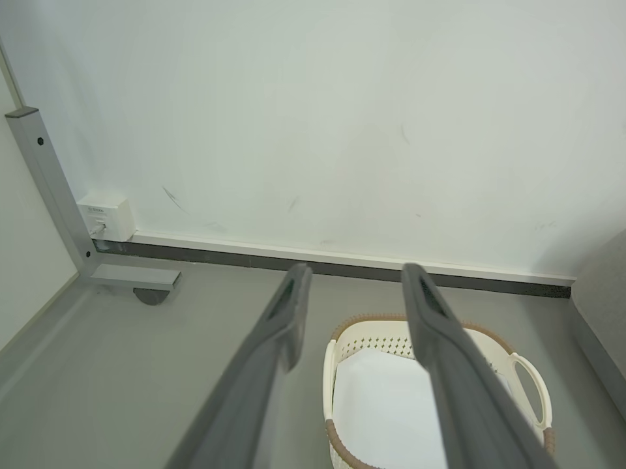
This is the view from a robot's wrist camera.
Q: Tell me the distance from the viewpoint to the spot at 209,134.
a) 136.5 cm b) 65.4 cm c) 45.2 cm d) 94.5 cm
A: b
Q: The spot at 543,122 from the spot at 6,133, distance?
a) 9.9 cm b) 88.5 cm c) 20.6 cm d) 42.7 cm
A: b
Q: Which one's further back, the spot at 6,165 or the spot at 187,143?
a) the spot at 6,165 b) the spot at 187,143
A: b
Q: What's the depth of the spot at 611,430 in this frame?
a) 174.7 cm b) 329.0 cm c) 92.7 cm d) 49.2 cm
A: d
